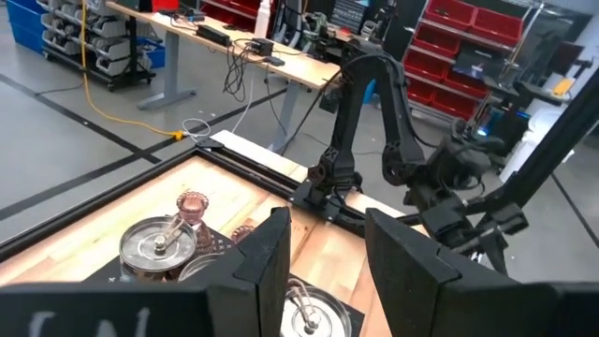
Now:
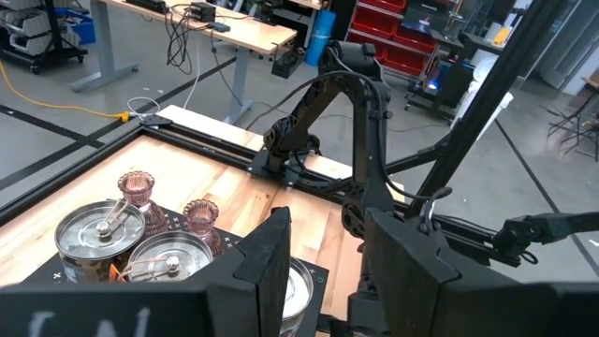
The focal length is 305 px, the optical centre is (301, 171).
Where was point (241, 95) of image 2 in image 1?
[287, 125]
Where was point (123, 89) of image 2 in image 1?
[180, 110]
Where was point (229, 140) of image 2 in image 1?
[275, 169]
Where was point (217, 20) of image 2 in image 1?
[274, 54]
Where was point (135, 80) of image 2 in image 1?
[192, 102]
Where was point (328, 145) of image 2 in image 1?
[368, 182]
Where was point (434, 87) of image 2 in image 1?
[484, 134]
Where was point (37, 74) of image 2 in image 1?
[112, 92]
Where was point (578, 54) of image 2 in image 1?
out of view
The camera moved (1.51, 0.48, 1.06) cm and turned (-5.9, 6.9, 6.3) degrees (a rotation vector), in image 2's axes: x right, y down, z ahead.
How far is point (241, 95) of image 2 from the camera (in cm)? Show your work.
Match in image 1: (287, 125)
Lens distortion: small
Corrected for the turn = (287, 125) rotated by (5.9, -6.9, -6.3) degrees = (242, 95)
Shift in x = 242 - 241 = 1 px, too small to triangulate
Depth: about 277.8 cm
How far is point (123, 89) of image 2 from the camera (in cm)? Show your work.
Match in image 1: (180, 110)
Lens distortion: small
Corrected for the turn = (180, 110) rotated by (5.9, -6.9, -6.3) degrees = (123, 89)
Shift in x = 123 - 123 = 0 px, too small to triangulate
Depth: about 290.3 cm
